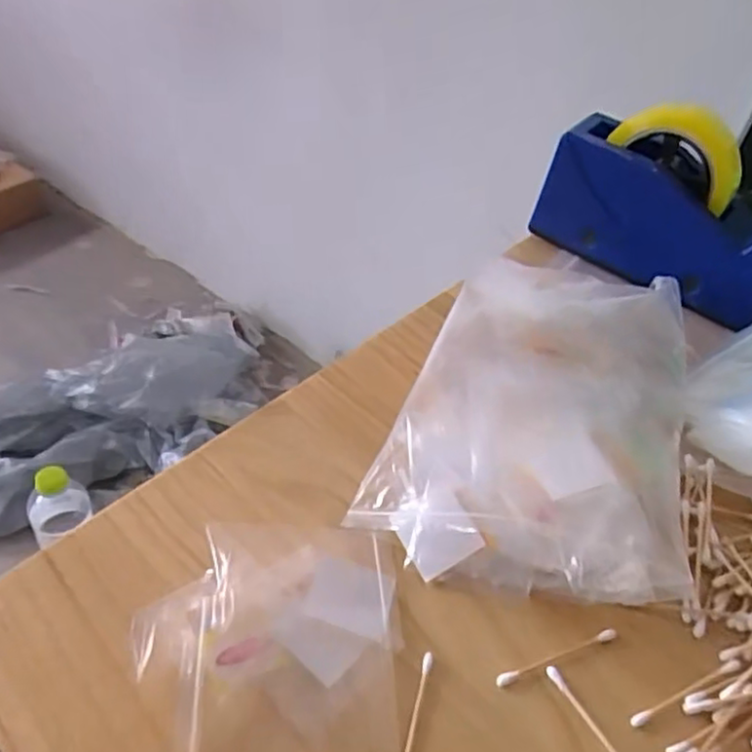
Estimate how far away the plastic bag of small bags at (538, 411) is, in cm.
43.1
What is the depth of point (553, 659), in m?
0.339
